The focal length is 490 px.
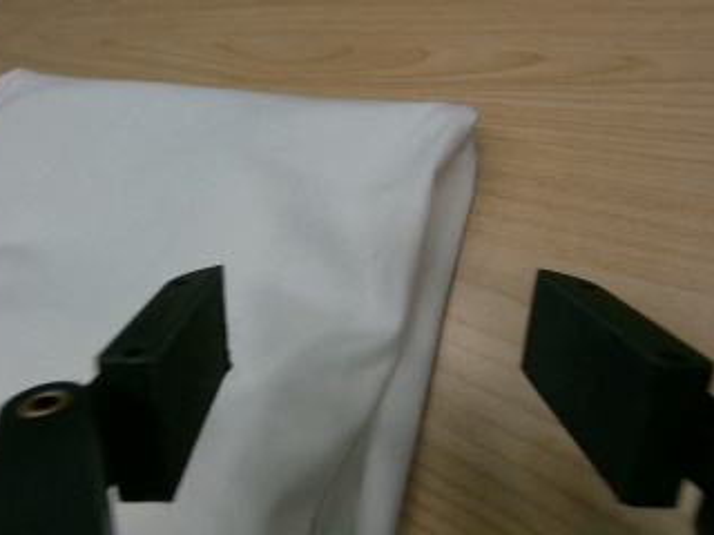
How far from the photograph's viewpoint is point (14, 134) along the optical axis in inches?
10.28

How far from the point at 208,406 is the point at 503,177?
0.129 m

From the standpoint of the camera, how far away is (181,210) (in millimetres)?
201

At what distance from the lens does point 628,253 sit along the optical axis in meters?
0.144

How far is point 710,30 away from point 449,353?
15.8 centimetres

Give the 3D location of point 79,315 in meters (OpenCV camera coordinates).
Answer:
(-0.111, 0.019, 0.188)

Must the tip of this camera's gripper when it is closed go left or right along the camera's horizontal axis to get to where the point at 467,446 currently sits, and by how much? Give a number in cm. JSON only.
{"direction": "right", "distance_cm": 2.5}

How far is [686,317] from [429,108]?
10.2cm

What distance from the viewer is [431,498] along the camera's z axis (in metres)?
0.122

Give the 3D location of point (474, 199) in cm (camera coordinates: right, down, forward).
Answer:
(4.0, -2.4, 17.0)

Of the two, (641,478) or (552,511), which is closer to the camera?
(641,478)

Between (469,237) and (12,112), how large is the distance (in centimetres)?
27.2

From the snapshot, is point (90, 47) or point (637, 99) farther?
point (90, 47)

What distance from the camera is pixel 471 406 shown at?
132mm

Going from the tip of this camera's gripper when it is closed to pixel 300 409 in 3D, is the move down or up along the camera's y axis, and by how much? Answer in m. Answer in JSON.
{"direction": "down", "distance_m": 0.034}

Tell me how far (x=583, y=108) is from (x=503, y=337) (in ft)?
0.317

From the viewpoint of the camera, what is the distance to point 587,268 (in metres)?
0.145

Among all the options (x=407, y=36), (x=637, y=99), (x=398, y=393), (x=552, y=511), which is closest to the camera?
(x=552, y=511)

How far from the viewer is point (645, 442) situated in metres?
0.068

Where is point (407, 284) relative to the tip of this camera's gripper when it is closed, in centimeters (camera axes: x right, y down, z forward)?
(1.2, -0.1, 3.8)

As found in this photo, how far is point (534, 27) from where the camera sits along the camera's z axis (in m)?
0.213

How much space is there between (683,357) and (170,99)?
0.772 feet

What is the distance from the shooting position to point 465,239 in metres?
0.162

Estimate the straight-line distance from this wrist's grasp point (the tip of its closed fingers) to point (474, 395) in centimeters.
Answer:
4.5

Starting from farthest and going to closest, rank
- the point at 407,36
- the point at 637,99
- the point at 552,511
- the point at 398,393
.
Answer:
the point at 407,36, the point at 637,99, the point at 398,393, the point at 552,511

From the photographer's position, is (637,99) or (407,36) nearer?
(637,99)

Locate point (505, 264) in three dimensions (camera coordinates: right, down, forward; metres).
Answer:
(0.046, -0.001, 0.153)
